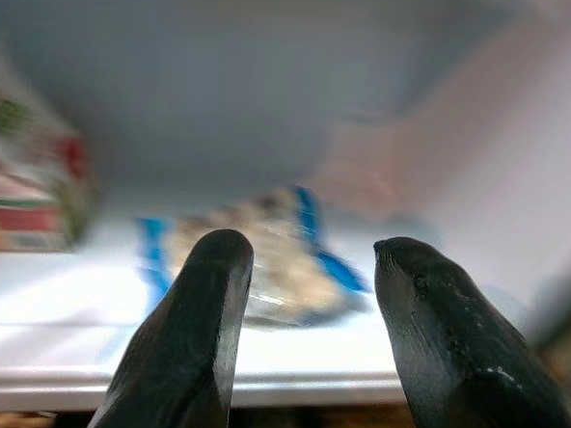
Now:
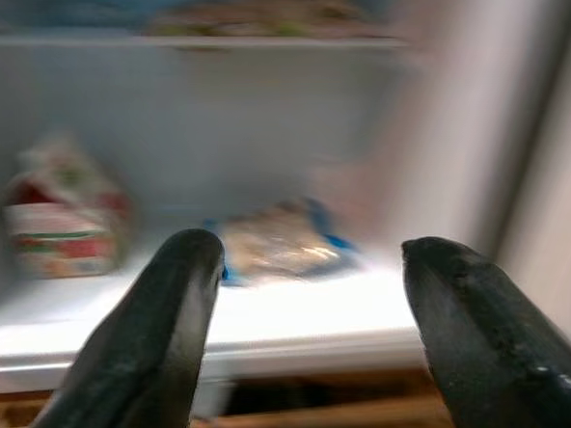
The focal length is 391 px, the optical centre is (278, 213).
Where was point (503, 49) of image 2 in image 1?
out of view
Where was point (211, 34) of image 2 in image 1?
out of view
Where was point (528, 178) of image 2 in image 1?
out of view
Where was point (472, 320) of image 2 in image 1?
on the gripper
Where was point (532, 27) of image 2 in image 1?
out of view
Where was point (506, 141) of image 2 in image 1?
out of view
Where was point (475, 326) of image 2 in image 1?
on the gripper
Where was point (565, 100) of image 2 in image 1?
out of view
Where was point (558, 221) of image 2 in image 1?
out of view
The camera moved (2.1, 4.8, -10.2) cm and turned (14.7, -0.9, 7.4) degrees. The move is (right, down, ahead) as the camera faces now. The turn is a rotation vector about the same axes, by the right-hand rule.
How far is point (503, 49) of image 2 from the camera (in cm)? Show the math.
Match in image 1: out of view, so can't triangulate
Depth by eye ≈ 21.1 cm
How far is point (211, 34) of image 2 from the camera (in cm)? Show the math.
Match in image 1: out of view, so can't triangulate
Depth by eye ≈ 28.2 cm
